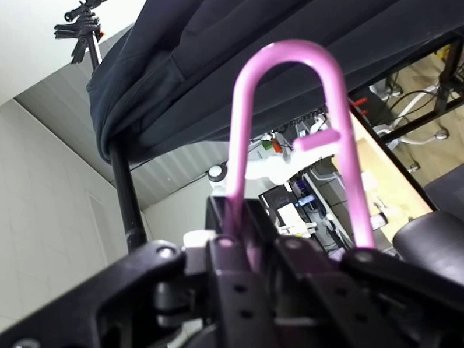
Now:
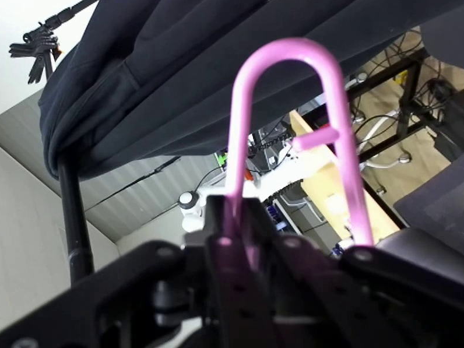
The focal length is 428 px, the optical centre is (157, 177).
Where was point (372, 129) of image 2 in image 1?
[409, 104]
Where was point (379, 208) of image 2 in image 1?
[410, 188]
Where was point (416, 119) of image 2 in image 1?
[456, 96]
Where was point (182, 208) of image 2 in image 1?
[211, 180]
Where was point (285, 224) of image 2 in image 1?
[313, 198]
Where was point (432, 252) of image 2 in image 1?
[458, 236]
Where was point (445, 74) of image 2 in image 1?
out of view
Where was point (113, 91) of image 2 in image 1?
[161, 83]
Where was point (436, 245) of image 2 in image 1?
[463, 228]
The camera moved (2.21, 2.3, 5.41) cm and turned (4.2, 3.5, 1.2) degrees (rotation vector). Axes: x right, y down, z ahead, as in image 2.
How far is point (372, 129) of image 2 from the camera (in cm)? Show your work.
Same point in image 1: (409, 104)
Lens distortion: small
Corrected for the turn = (409, 104) rotated by (-4.2, -3.5, -1.2) degrees = (372, 133)
Shift in y = 133 - 129 = 4 px, too small to triangulate
Depth by eye ~ 285.0 cm
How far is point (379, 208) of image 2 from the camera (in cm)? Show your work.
Same point in image 1: (410, 188)
Lens distortion: small
Corrected for the turn = (410, 188) rotated by (-4.2, -3.5, -1.2) degrees = (377, 214)
Shift in y = 214 - 208 = 6 px, too small to triangulate
Depth by eye ~ 176.7 cm
